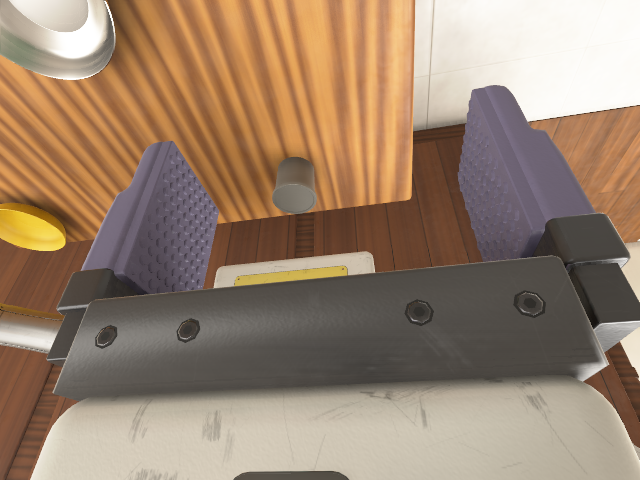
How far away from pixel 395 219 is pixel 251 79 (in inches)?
32.42

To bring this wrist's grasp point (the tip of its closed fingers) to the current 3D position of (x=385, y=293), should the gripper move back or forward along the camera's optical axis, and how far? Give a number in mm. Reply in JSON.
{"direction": "back", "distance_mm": 63}

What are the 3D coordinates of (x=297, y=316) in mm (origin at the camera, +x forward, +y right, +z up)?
(66, -4, -14)

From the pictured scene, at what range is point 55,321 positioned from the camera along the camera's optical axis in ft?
2.02

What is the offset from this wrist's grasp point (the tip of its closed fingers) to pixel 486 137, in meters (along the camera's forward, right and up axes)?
(-0.032, 0.043, -0.001)

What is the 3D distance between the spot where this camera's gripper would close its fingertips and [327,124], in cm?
62.2

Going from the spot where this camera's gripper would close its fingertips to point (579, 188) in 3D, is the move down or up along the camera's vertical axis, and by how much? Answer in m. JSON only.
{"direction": "down", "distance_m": 0.017}

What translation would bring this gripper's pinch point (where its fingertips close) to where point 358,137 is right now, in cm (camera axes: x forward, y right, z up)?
(61.4, 7.8, 18.3)

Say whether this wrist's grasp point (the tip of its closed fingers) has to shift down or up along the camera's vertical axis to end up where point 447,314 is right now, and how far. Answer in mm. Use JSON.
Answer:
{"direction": "down", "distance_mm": 41}

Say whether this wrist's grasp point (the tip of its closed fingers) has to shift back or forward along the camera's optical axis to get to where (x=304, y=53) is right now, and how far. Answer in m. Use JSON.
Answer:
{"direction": "forward", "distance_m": 0.473}

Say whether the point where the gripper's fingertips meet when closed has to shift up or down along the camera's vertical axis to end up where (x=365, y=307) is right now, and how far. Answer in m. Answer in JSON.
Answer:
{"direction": "down", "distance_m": 0.040}

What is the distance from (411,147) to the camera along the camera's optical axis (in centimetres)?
76.9

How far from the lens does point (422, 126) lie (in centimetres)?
158.5

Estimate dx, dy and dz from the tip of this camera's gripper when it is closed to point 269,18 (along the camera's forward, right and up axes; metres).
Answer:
(0.429, -0.079, 0.313)

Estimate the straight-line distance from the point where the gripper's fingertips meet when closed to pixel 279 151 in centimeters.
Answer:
67.1

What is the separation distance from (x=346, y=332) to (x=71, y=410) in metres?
0.05

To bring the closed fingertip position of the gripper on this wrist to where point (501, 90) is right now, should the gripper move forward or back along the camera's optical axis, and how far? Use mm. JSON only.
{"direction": "back", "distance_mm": 27}

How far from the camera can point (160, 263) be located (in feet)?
0.35

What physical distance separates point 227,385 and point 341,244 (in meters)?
1.25

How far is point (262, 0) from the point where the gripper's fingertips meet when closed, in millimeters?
531
